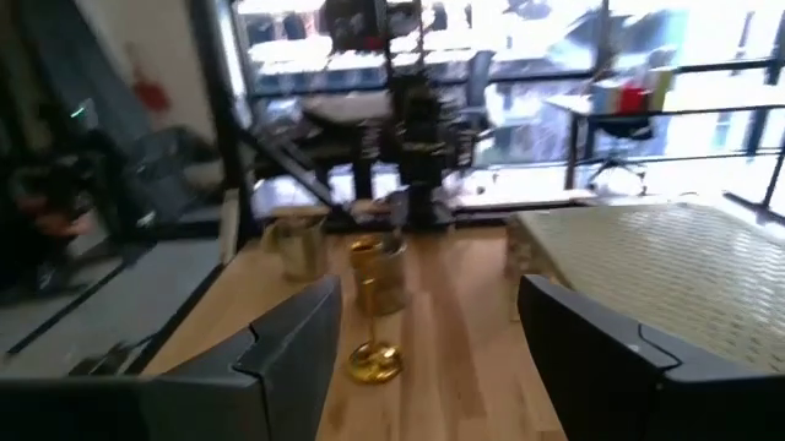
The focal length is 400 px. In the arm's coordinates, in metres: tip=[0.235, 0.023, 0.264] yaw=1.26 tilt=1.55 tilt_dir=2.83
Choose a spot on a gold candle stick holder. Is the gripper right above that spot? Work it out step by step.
Gold candle stick holder: pixel (374, 359)
Going straight down, the gripper lands: below the picture
Offset right in the picture ≈ -0.060 m
Offset up in the picture ≈ 0.279 m
Picture right, in the arm's axes = (cos(yaw), sin(yaw)) = (cos(1.26), sin(1.26)) = (0.306, 0.952)
Picture up, in the arm's axes = (-sin(yaw), cos(yaw)) = (-0.952, 0.306)
Move = offset right × picture right + offset up × picture up = -0.060 × (0.306, 0.952) + 0.279 × (-0.952, 0.306) = (-0.284, 0.028) m
Target = tip + move = (0.235, 0.023) + (-0.284, 0.028) = (-0.049, 0.051) m
Distance to move = √((-0.284)² + 0.028²) = 0.285 m
Lined up (within 0.02 m)? 0.285 ≥ 0.02, so no
